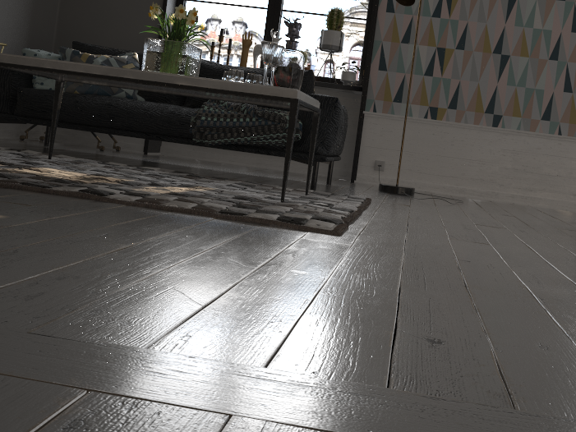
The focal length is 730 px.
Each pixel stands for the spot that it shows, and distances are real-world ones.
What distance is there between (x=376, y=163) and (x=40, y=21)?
3.05 meters

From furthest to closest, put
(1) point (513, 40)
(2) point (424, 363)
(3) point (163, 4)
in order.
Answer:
1. (3) point (163, 4)
2. (1) point (513, 40)
3. (2) point (424, 363)

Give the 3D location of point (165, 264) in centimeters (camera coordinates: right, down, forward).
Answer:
(-25, 10, 156)

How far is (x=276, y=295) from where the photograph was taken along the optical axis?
1.40 m

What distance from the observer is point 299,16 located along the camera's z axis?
120ft

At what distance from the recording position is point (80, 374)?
865mm

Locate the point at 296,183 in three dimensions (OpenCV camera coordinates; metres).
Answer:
(0.06, -0.22, 4.88)

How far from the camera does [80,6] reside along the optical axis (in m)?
6.29

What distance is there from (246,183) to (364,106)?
2.20m

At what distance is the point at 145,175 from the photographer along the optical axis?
3.70m

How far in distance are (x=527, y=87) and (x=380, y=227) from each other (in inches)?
135

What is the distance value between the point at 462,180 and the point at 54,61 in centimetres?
359

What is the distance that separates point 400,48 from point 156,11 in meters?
2.89

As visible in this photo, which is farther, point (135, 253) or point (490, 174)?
point (490, 174)

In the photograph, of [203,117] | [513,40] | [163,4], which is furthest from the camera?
[163,4]

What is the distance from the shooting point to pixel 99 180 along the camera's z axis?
3.08 meters

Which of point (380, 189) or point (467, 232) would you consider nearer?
point (467, 232)

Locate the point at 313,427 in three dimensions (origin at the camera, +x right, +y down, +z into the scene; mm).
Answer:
(28, 219, 787)

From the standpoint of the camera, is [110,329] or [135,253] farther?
[135,253]

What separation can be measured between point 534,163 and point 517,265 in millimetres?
3762

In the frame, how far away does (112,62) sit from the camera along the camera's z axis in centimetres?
488

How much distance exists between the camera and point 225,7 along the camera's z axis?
122ft

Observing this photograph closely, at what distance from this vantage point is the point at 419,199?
4772 mm
